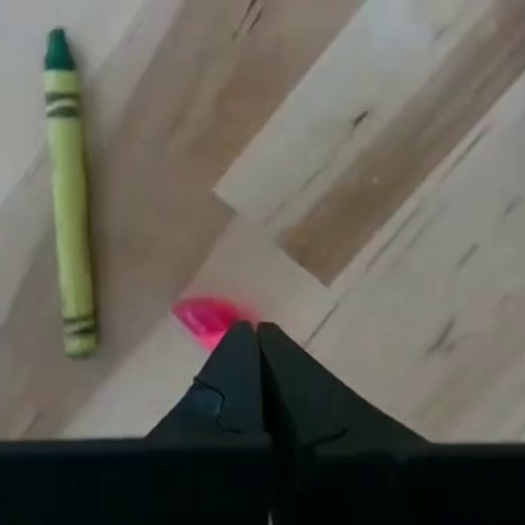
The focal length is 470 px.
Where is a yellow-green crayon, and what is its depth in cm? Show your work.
Location: (61, 82)
Edges: (57, 29), (81, 356)
Size in the image = sqrt((81 - 57)^2 + (356 - 29)^2) = 328 px
Actual size ≈ 9.0 cm
Depth = focal length * actual size / size in the image = 470 * 9.0 / 328 = 12.9 cm
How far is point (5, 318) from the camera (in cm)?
14.2
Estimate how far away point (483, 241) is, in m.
0.13
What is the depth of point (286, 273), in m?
0.14
